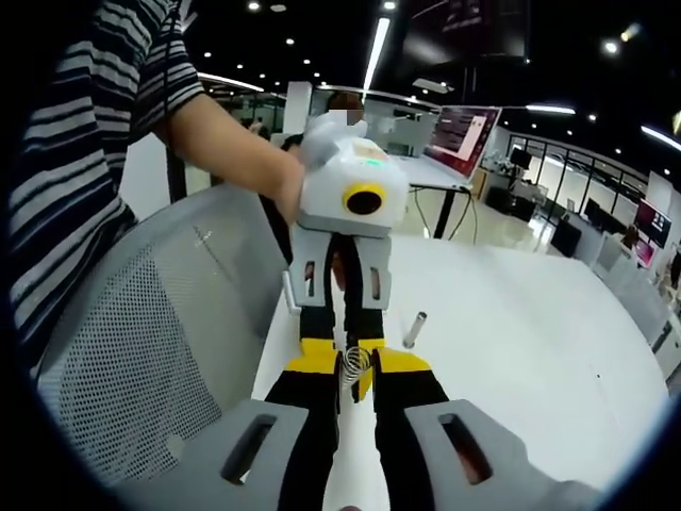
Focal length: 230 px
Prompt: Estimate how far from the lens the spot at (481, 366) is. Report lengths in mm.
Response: approx. 241 mm

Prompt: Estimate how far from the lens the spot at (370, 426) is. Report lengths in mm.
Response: approx. 176 mm

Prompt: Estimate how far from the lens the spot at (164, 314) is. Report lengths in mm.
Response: approx. 157 mm

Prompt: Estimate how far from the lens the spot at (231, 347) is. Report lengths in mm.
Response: approx. 225 mm

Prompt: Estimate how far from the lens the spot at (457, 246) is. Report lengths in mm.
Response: approx. 555 mm

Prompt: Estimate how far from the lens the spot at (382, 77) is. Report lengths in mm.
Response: approx. 4168 mm

